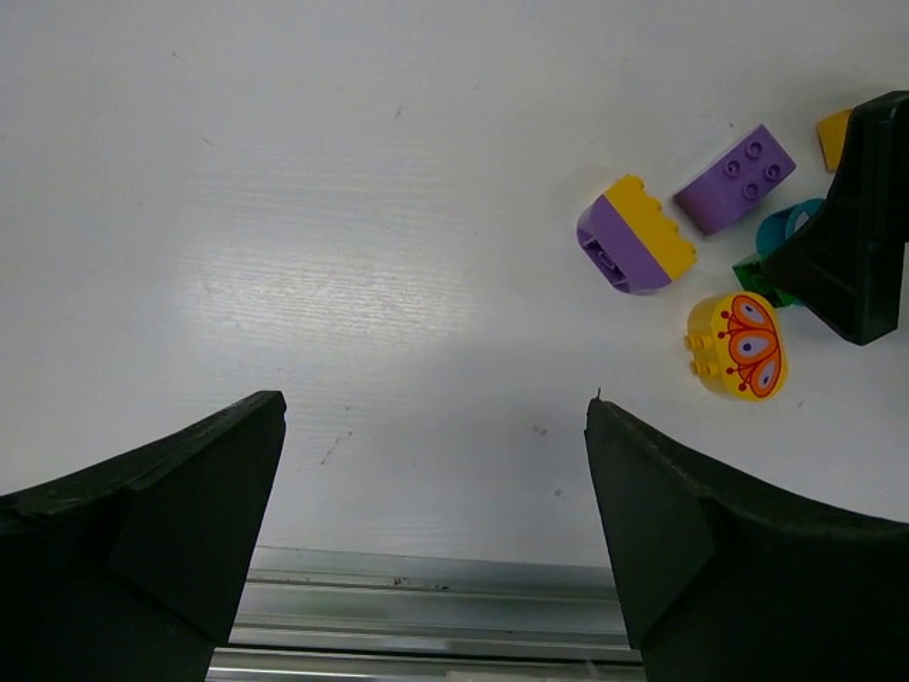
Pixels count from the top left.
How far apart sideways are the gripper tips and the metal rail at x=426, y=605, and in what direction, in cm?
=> Best guess: 1.1 cm left.
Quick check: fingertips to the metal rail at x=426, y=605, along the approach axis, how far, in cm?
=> About 1.3 cm.
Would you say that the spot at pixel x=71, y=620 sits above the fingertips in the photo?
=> No.
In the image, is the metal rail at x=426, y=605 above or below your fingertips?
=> In the image, the metal rail at x=426, y=605 is below the fingertips.
